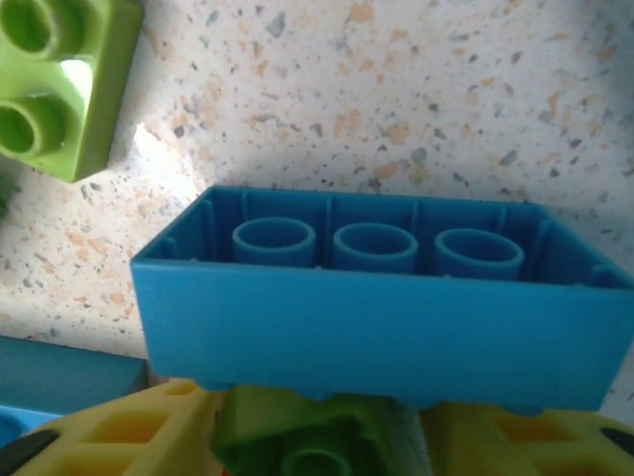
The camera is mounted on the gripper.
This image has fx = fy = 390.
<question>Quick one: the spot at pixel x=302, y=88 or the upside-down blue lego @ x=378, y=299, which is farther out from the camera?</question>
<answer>spot at pixel x=302, y=88</answer>
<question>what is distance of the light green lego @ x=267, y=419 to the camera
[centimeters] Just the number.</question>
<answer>6.8</answer>
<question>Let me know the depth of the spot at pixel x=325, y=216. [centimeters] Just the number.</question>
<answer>7.4</answer>
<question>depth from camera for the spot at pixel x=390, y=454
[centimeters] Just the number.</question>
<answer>6.9</answer>
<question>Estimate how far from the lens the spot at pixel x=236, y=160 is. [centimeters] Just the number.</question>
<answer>7.4</answer>
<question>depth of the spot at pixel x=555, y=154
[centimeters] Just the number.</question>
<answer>6.9</answer>
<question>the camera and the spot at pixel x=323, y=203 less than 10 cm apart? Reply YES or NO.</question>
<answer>YES</answer>
